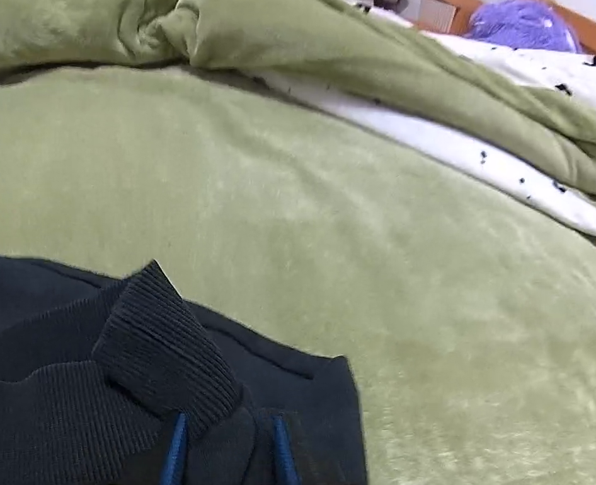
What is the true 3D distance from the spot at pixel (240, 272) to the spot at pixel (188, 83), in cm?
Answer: About 28.9 cm.
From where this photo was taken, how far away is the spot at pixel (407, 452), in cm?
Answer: About 14.3 cm.
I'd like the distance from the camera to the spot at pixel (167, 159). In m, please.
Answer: About 0.274 m.
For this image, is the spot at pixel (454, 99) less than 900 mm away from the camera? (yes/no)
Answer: Yes.
